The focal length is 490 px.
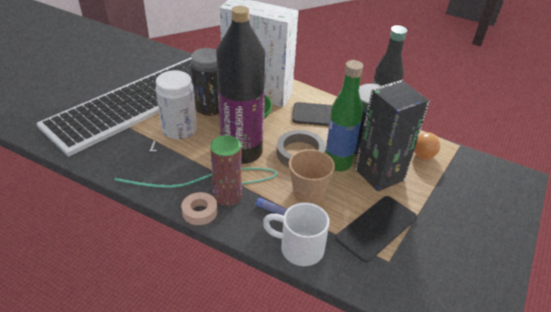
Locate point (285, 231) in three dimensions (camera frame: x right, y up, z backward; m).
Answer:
(0.016, -0.124, -0.789)

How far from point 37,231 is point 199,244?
26.56 inches

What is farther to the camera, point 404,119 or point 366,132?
point 366,132

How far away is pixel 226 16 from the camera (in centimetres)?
105.7

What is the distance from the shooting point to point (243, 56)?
84.2cm

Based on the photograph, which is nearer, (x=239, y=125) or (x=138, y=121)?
(x=239, y=125)

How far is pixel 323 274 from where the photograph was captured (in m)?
0.80

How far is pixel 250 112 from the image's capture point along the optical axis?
0.92 metres

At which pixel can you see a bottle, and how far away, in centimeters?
(242,85), 87.3 centimeters

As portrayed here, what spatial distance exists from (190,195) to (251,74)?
248 mm

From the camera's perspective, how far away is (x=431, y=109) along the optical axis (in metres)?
2.79

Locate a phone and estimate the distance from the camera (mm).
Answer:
[376, 228], 870 mm

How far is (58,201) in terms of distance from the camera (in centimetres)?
215.7

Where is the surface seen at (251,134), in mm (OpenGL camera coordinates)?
(-46, 41, -954)

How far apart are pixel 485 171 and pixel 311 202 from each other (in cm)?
39.0

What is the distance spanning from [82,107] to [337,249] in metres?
0.65

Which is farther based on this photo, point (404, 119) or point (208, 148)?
point (208, 148)

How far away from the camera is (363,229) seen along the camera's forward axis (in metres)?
0.87

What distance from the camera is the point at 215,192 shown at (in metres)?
0.90
